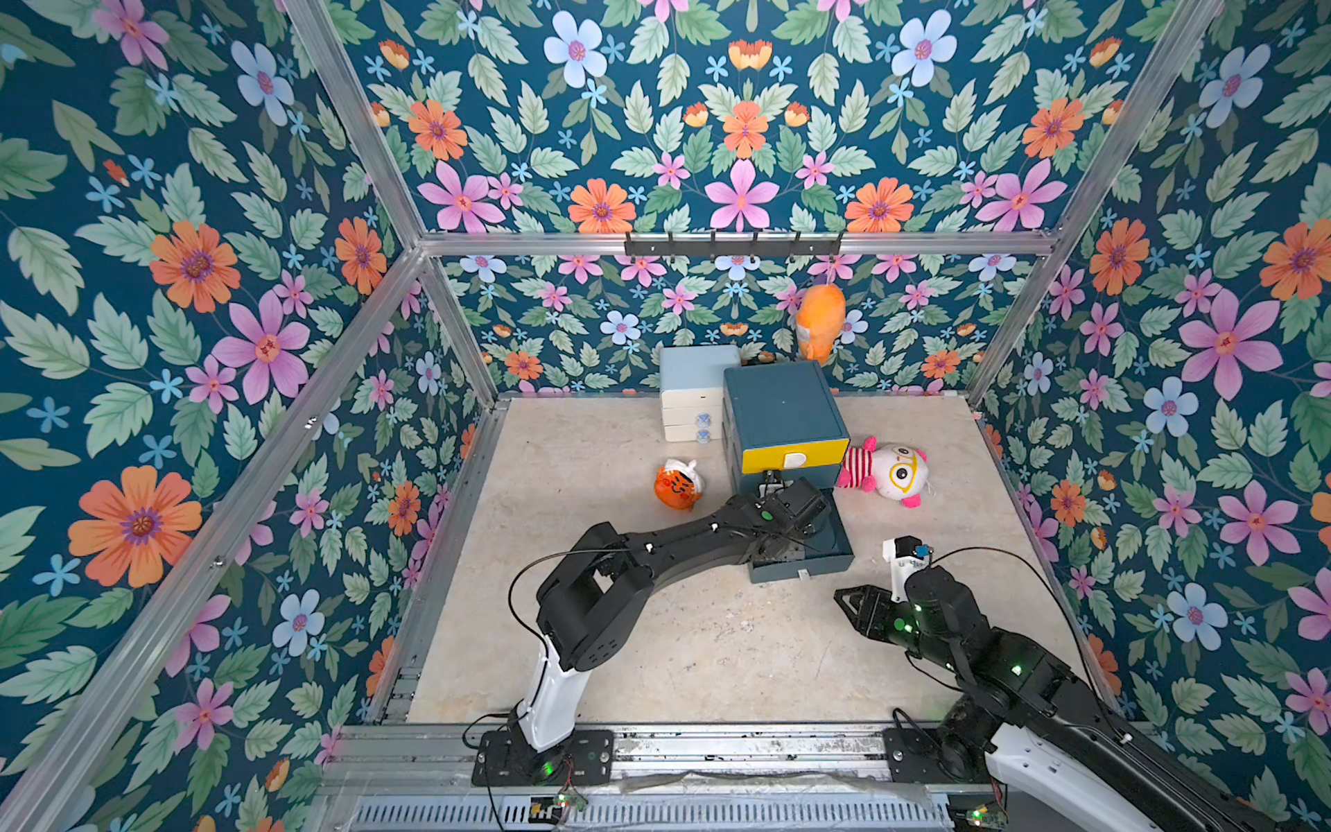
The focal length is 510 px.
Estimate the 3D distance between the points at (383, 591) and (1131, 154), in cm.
144.6
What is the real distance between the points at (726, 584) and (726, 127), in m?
0.770
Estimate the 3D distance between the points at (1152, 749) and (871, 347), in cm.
85.5
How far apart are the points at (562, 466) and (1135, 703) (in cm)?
110.2
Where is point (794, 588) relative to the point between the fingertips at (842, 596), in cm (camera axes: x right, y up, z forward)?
-4.7, -3.0, 14.7
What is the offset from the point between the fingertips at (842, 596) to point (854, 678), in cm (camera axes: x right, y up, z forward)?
3.3, -14.9, 5.1
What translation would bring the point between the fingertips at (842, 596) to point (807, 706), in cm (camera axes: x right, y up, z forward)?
-4.9, -18.1, 2.4
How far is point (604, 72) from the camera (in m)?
0.751
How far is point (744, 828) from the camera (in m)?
0.700
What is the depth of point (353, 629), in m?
0.820
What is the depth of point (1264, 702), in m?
0.628
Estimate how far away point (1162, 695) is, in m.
0.766
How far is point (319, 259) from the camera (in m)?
0.744
